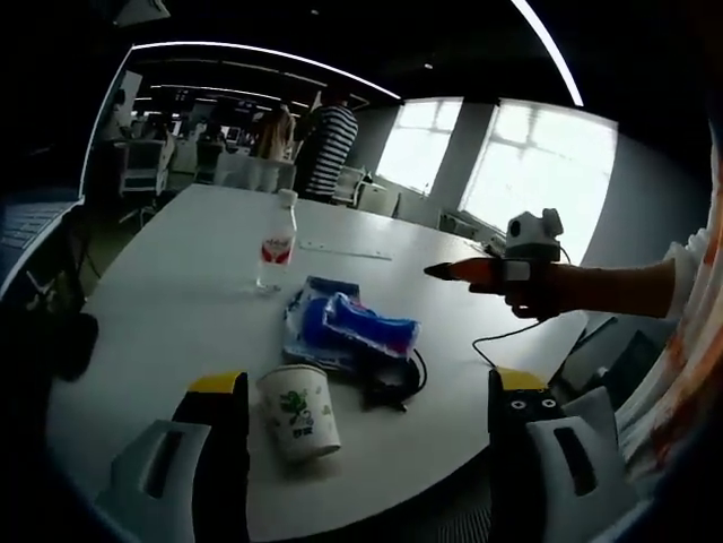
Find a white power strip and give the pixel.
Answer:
(345,250)

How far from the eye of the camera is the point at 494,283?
23.0 centimetres

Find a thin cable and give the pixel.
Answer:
[502, 336]

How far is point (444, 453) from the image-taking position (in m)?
0.210

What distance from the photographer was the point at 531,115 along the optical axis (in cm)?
196.8

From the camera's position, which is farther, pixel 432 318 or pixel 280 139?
pixel 280 139

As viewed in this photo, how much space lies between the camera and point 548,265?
0.233m

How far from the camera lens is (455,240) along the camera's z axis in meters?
1.515

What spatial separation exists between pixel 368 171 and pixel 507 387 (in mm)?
5253

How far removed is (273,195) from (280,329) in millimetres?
886

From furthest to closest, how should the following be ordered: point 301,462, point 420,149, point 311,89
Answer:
point 311,89, point 420,149, point 301,462

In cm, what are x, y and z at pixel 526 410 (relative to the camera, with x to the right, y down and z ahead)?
(6.0, 5.4, 6.3)

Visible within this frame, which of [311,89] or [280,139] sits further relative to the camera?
[311,89]

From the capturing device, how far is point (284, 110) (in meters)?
2.129

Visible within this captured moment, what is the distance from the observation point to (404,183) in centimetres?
392.6

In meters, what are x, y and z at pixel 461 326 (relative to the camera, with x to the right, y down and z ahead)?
(0.213, 0.133, 0.506)

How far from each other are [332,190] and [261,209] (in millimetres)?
916

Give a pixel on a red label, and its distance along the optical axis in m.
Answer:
[275,242], 0.340 m

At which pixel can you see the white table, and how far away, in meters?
(170, 294), 0.277 meters

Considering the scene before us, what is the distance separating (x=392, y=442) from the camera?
8.39 inches

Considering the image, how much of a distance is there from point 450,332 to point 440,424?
242 millimetres
